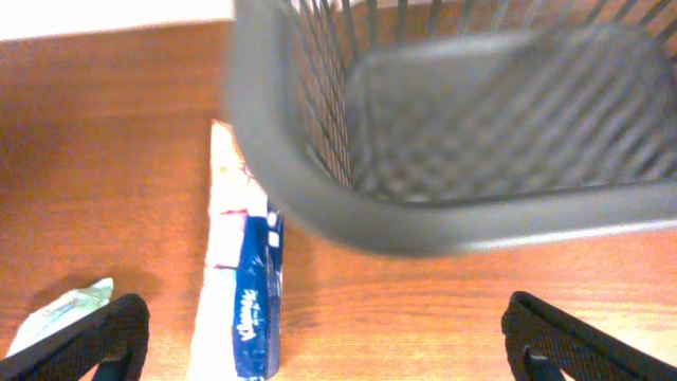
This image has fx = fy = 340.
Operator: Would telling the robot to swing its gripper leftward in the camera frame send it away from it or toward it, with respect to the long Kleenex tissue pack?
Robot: toward it
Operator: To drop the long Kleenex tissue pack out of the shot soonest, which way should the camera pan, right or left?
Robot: right
